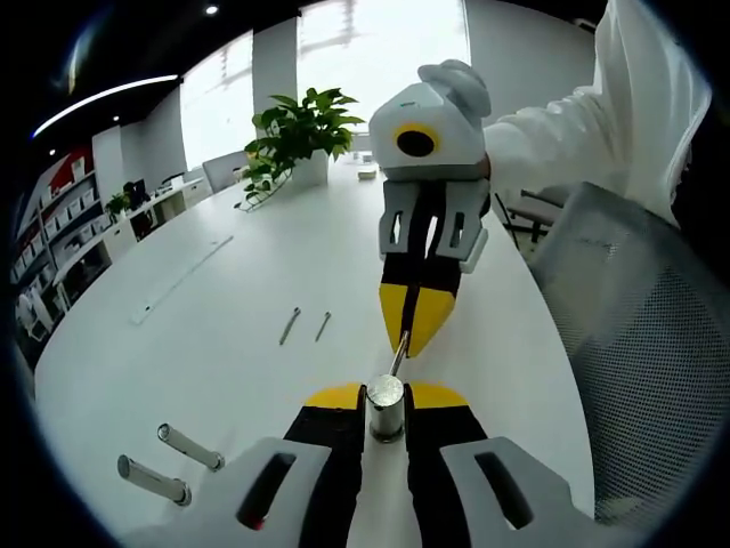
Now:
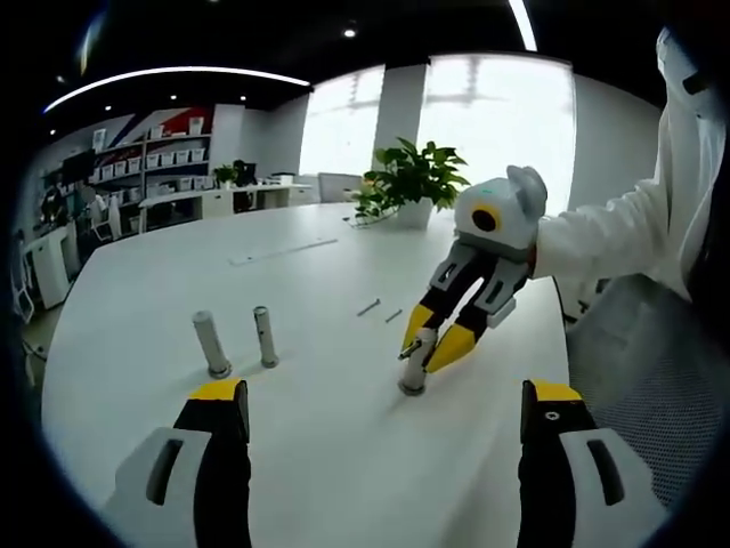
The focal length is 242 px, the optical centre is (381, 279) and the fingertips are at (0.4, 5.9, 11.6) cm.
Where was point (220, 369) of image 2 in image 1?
[180, 497]
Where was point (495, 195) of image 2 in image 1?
[421, 106]
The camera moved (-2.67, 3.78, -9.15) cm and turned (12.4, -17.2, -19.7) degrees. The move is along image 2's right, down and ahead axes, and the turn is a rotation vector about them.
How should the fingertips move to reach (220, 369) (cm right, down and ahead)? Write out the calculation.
Same point in image 1: (180, 497)
Lens distortion: too large to triangulate
Depth ~ 18.2 cm
Right of the camera ~ -15.3 cm
Down from the camera ~ 8.6 cm
From the fingertips = (right, down, depth) - fingertips = (-15.3, 8.6, 18.2) - (0.4, 5.9, 11.6) = (-15.7, 2.7, 6.6) cm
Would the fingertips close on that exact spot? no
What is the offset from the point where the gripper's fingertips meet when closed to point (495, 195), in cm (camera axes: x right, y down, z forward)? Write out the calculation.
Same point in image 1: (421, 106)
Lens distortion: too large to triangulate
Depth ~ 17.4 cm
Right of the camera ~ 9.3 cm
Down from the camera ~ -6.8 cm
From the fingertips = (right, down, depth) - fingertips = (9.3, -6.8, 17.4) - (0.4, 5.9, 11.6) = (8.9, -12.7, 5.8) cm
Would the fingertips close on that exact spot? no
